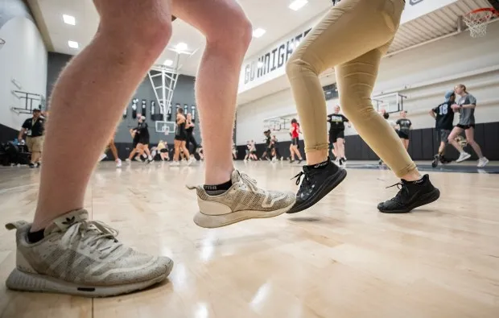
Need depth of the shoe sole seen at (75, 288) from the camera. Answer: Estimated at 58.5 centimeters.
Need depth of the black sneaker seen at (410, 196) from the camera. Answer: Estimated at 123.0 centimeters.
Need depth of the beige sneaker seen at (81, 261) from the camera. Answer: Estimated at 60.3 centimeters.
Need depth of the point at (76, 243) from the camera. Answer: Estimated at 61.5 centimeters.
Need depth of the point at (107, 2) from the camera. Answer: Estimated at 63.0 centimeters.
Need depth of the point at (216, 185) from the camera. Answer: Estimated at 93.5 centimeters.
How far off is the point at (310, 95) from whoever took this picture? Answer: Estimated at 119.7 centimeters.
